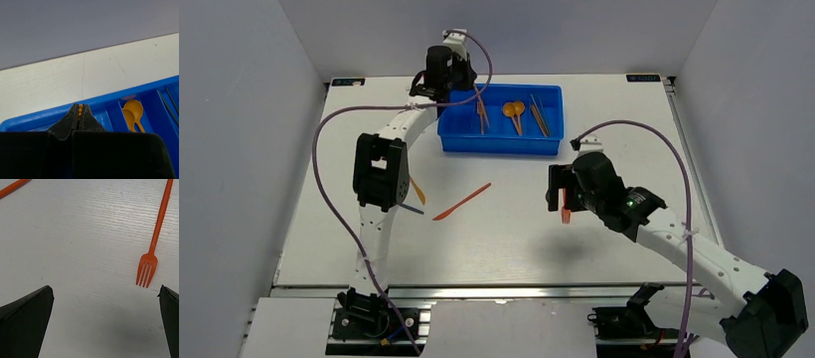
(1) Which is the more faraway one, point (x=51, y=318) or the orange fork at (x=158, y=226)?
a) the orange fork at (x=158, y=226)
b) point (x=51, y=318)
Solution: b)
(2) how far away is the orange fork at (x=158, y=226) from point (x=76, y=266)
a) 8.9 cm
b) 12.8 cm
c) 18.5 cm
d) 26.6 cm
Solution: b)
(3) Kindly provide the distance between point (x=148, y=350) and point (x=83, y=274).
a) 14.3 cm
b) 7.3 cm
Solution: a)
